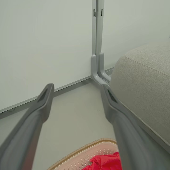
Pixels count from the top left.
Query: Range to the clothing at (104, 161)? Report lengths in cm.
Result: Around 38.9 centimeters.
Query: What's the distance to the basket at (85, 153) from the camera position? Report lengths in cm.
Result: Around 39.5 centimeters.
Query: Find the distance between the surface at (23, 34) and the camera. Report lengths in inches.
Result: Around 19.2 inches.
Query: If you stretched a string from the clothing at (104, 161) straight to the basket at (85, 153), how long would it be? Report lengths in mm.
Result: Around 64 millimeters.
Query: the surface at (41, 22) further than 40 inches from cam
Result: No.
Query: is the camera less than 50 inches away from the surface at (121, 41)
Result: Yes.
